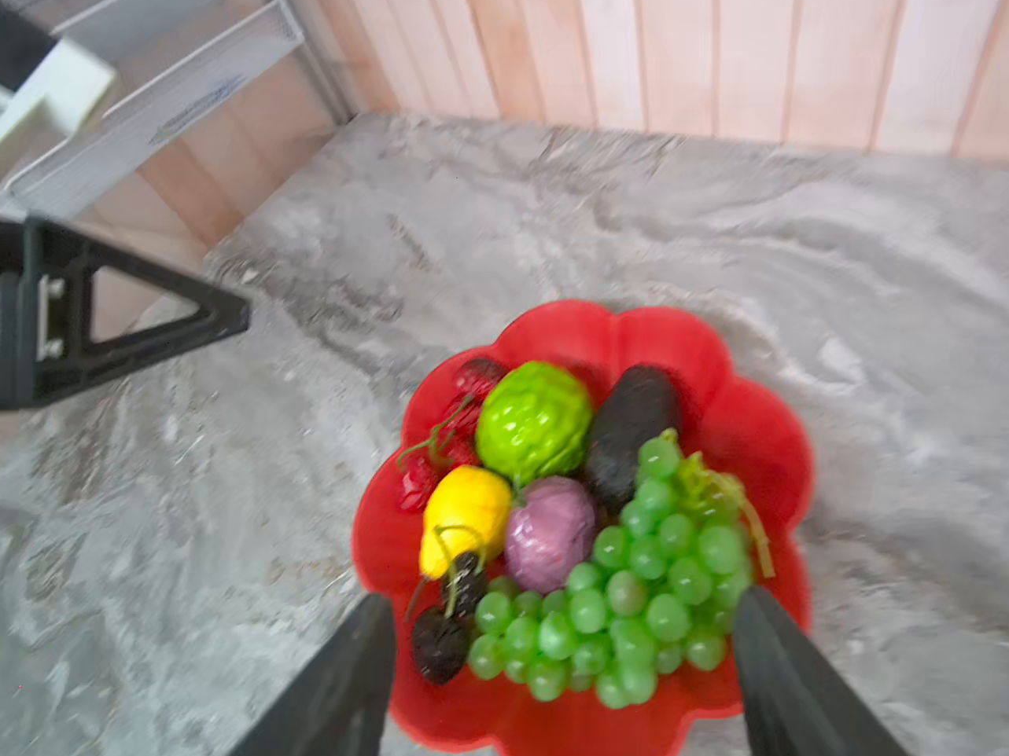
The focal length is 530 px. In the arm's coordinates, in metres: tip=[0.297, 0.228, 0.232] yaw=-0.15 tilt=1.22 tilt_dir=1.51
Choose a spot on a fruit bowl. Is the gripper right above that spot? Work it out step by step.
Fruit bowl: at (574, 748)
Going straight down, the gripper lands at: (660, 737)
Offset right in the image ≈ -0.038 m
Offset up in the image ≈ -0.001 m
Image right, in the arm's axes = (cos(yaw), sin(yaw)) = (cos(-0.15), sin(-0.15)) = (0.989, -0.149)
Image up, in the arm's axes = (-sin(yaw), cos(yaw)) = (0.149, 0.989)
Move = offset right × image right + offset up × image up = -0.038 × (0.989, -0.149) + (-0.001) × (0.149, 0.989) = (-0.038, 0.005) m
New position = tip + move = (0.297, 0.228) + (-0.038, 0.005) = (0.259, 0.233) m
Distance to move = √((-0.038)² + 0.005²) = 0.038 m
Lined up (within 0.02 m)? 0.038 ≥ 0.02, so no
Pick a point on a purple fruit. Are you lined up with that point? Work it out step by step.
Purple fruit: at (553, 529)
Going straight down, the gripper lands at: (660, 737)
Offset right in the image ≈ -0.044 m
Offset up in the image ≈ 0.084 m
Image right, in the arm's axes = (cos(yaw), sin(yaw)) = (cos(-0.15), sin(-0.15)) = (0.989, -0.149)
Image up, in the arm's axes = (-sin(yaw), cos(yaw)) = (0.149, 0.989)
Move = offset right × image right + offset up × image up = -0.044 × (0.989, -0.149) + 0.084 × (0.149, 0.989) = (-0.031, 0.090) m
New position = tip + move = (0.297, 0.228) + (-0.031, 0.090) = (0.266, 0.318) m
Distance to move = √((-0.031)² + 0.090²) = 0.095 m
Lined up (within 0.02 m)? 0.095 ≥ 0.02, so no
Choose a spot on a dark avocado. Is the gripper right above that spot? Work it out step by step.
Dark avocado: at (642, 411)
Going straight down, the gripper lands at: (660, 737)
Offset right in the image ≈ 0.010 m (measured parallel to the ground, though from here the point appears left of the landing spot)
Offset up in the image ≈ 0.142 m
Image right, in the arm's axes = (cos(yaw), sin(yaw)) = (cos(-0.15), sin(-0.15)) = (0.989, -0.149)
Image up, in the arm's axes = (-sin(yaw), cos(yaw)) = (0.149, 0.989)
Move = offset right × image right + offset up × image up = 0.010 × (0.989, -0.149) + 0.142 × (0.149, 0.989) = (0.031, 0.139) m
New position = tip + move = (0.297, 0.228) + (0.031, 0.139) = (0.328, 0.367) m
Distance to move = √(0.031² + 0.139²) = 0.142 m
Lined up (within 0.02 m)? 0.142 ≥ 0.02, so no
